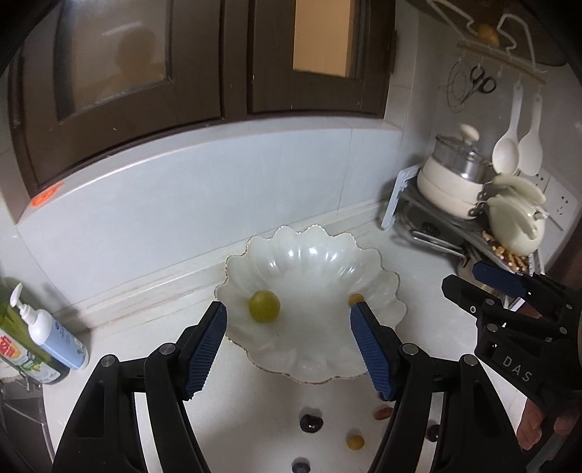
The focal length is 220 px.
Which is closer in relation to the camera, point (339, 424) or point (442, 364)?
point (442, 364)

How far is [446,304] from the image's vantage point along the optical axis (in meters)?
0.373

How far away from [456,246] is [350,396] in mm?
392

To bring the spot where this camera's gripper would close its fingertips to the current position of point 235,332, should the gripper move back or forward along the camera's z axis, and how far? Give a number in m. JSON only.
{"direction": "forward", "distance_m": 0.149}

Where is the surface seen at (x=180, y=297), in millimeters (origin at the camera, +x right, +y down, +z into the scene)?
(-198, 93, 368)

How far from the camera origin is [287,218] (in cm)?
42.5

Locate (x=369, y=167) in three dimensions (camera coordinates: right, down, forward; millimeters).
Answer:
(179, -176, 454)

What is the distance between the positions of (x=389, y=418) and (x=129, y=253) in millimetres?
458

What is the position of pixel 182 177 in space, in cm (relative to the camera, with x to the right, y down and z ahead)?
(-14.3, -9.3, 26.6)

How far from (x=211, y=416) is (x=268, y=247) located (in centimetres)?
29.3

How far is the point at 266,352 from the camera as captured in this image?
0.928 feet

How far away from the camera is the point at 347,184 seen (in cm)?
45.3

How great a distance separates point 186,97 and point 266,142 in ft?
0.476

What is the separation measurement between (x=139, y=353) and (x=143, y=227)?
20.6 cm

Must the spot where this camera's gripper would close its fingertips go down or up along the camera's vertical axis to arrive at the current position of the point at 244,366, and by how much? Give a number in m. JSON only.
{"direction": "down", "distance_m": 0.141}

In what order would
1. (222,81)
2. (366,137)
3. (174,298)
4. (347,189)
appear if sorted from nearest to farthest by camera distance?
(222,81), (174,298), (366,137), (347,189)

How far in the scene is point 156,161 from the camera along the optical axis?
0.232 m

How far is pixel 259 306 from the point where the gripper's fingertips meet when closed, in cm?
20.0

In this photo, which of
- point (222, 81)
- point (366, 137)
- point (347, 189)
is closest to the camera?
point (222, 81)

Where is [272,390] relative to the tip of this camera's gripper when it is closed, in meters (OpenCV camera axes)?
(-0.022, 0.165, 0.134)

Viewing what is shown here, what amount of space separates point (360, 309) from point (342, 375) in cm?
17.9

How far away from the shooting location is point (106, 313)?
29.3cm

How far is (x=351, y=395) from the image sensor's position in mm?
259

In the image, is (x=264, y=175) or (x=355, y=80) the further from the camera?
(x=355, y=80)

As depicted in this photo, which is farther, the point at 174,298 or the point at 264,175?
the point at 174,298

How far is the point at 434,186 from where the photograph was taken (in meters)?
0.382

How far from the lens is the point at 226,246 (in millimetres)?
385
